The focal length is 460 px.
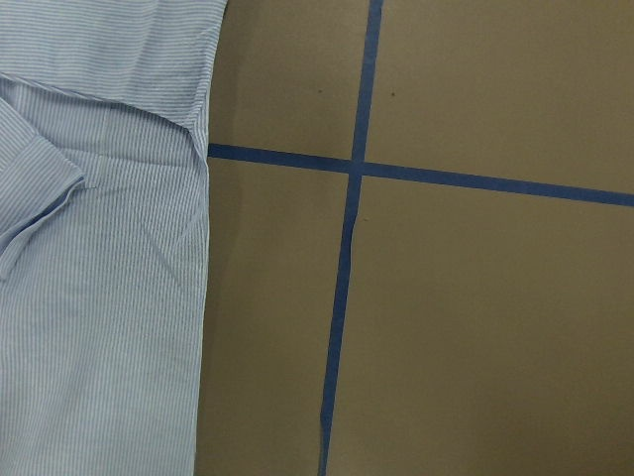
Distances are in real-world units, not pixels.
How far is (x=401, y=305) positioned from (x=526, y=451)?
0.159 meters

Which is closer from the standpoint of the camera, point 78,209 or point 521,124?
point 78,209

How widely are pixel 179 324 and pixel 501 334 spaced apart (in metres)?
0.246

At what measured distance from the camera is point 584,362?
0.367 m

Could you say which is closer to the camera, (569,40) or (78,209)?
(78,209)

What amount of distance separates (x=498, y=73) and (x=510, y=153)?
0.198 ft

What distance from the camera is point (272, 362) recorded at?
34.4 centimetres

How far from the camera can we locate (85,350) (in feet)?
1.070

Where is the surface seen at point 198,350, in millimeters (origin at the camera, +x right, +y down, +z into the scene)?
(-87, 83, 332)

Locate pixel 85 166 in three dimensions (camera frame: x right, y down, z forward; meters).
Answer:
(-0.162, -0.049, 0.319)

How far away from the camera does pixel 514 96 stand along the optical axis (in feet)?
1.146

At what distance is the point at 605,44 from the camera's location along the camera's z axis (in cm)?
35.3

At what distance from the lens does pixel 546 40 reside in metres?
0.349

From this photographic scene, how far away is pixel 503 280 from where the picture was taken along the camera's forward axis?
357mm

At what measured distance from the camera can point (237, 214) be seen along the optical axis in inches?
13.18

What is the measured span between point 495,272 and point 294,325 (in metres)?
0.161

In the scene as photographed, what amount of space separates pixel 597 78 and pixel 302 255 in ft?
0.875

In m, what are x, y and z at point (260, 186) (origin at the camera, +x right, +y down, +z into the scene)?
(-0.043, -0.036, 0.335)

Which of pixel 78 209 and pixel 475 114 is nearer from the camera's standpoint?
pixel 78 209

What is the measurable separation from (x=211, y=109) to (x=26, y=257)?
0.164 m

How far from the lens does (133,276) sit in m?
0.329
